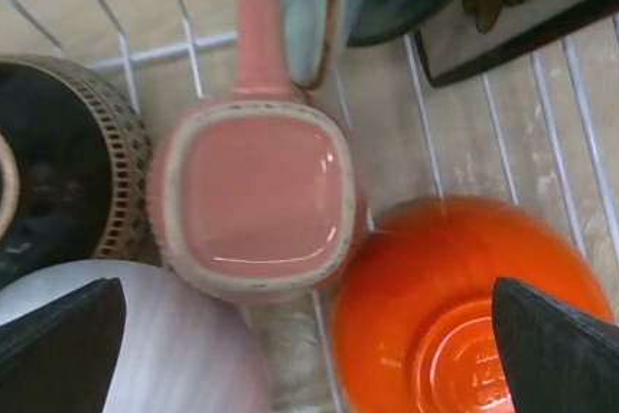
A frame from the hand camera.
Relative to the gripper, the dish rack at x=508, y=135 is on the right.
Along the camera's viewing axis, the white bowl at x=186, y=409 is 195 millimeters out.
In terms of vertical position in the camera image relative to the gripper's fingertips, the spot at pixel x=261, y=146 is further up.
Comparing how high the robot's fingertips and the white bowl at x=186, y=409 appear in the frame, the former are higher.
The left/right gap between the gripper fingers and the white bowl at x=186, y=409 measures 37 millimeters left.
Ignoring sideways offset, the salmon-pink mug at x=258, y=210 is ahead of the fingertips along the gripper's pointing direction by 22 millimeters.
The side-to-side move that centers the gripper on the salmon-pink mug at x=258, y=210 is 12 millimeters left.
